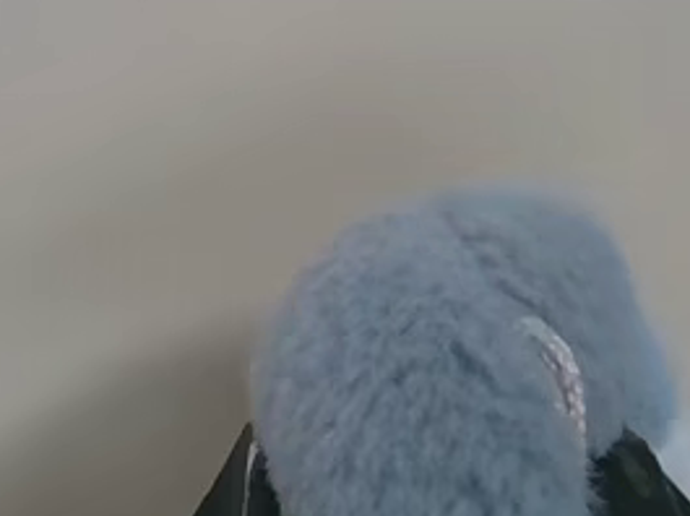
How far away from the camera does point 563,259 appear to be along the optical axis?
89 millimetres

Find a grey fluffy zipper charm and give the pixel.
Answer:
(456,470)

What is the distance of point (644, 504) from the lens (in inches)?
2.92

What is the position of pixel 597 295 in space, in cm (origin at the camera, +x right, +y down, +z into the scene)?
(2.2, 0.3, 8.9)

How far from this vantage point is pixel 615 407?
85 mm

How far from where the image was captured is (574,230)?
9.3 centimetres

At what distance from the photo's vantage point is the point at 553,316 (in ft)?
0.276

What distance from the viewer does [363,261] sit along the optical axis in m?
0.082

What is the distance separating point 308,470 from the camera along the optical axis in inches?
2.81

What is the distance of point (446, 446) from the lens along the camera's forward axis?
0.069 metres

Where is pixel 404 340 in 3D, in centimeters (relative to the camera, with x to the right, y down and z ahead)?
(0.4, 0.6, 7.5)
